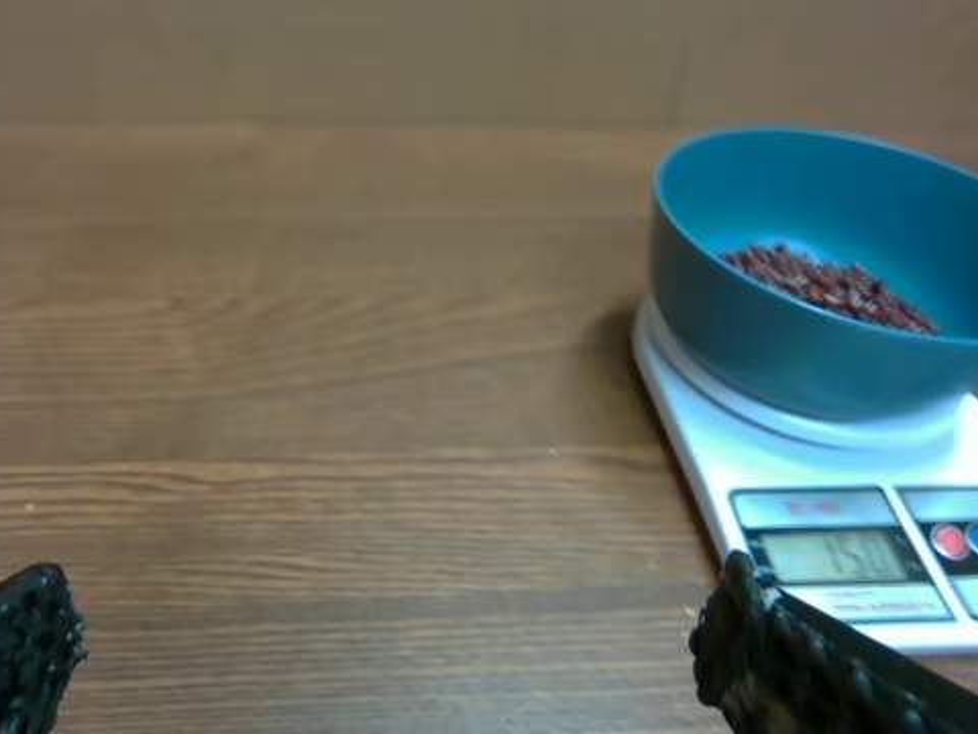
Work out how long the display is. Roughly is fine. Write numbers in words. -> five centimetres
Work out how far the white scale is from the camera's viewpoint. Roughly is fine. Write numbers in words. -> twenty-seven centimetres
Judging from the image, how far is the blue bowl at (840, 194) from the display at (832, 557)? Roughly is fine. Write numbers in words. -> twenty centimetres
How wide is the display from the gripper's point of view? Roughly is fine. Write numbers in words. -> two centimetres
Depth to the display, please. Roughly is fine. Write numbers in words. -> twenty-six centimetres
